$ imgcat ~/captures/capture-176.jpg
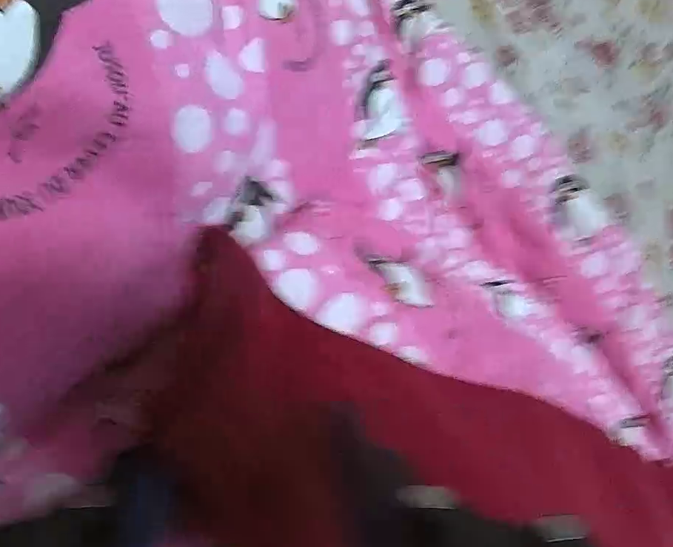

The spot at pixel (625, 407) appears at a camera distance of 32 centimeters.
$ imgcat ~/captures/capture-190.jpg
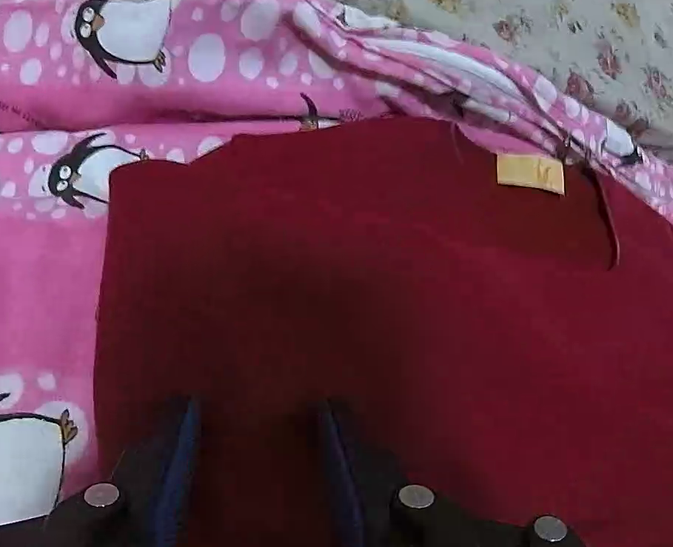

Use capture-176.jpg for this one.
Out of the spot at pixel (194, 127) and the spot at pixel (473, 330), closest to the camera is the spot at pixel (194, 127).
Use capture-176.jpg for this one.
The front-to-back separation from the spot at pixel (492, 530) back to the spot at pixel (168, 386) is 4 centimeters.
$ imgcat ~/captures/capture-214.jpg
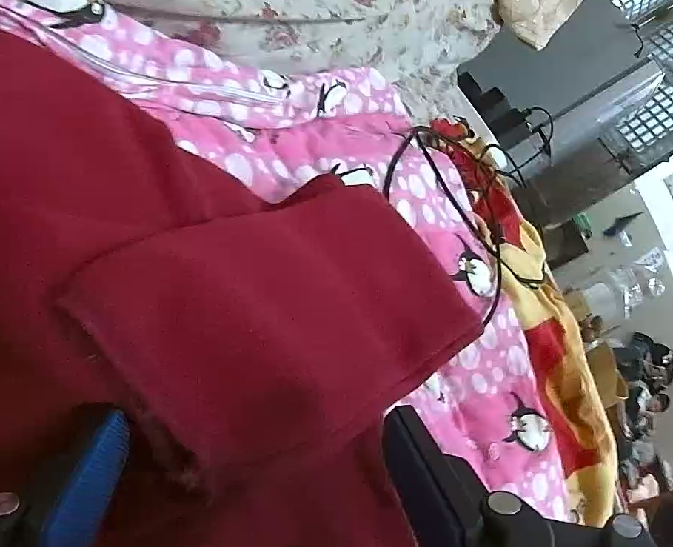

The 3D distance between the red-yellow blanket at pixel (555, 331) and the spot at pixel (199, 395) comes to 36 centimeters.
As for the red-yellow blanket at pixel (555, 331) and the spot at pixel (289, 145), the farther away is the red-yellow blanket at pixel (555, 331).
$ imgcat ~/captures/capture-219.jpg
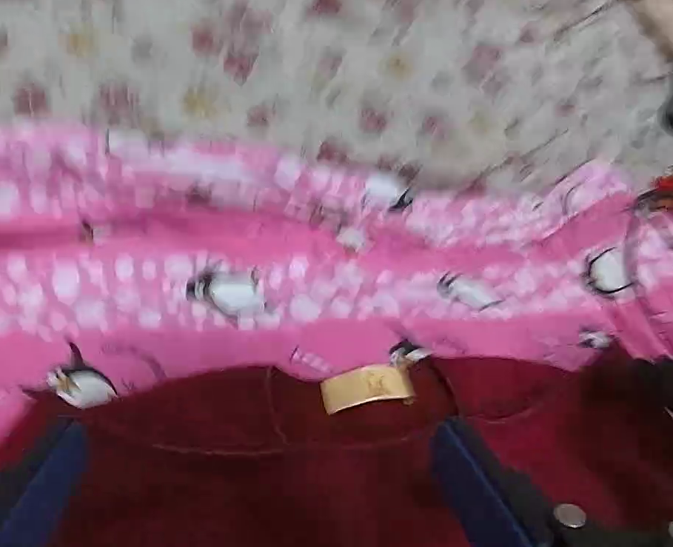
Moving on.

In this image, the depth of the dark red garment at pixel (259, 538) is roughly 15 centimeters.
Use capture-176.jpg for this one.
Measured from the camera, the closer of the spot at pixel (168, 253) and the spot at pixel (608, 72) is the spot at pixel (168, 253).
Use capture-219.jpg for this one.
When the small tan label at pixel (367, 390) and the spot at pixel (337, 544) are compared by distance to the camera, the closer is the spot at pixel (337, 544).
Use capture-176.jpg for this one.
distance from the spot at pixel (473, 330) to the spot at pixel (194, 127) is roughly 17 centimeters
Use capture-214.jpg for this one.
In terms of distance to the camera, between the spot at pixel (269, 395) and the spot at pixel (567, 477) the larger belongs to the spot at pixel (567, 477).
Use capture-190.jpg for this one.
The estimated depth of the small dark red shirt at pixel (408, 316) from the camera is 15 centimeters.
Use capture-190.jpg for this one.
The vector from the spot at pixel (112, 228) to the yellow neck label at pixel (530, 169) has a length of 21 centimeters.
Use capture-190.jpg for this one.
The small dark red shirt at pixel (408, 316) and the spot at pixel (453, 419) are 4 centimeters apart.
